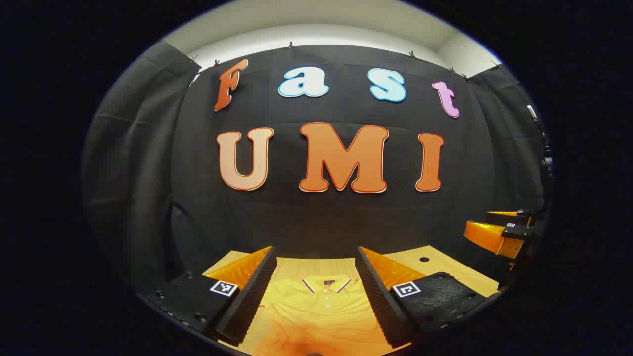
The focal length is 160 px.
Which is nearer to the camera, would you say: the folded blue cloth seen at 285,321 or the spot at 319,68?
This photo doesn't show any folded blue cloth.
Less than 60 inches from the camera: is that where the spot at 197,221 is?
Yes.
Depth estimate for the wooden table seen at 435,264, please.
18.4 inches.
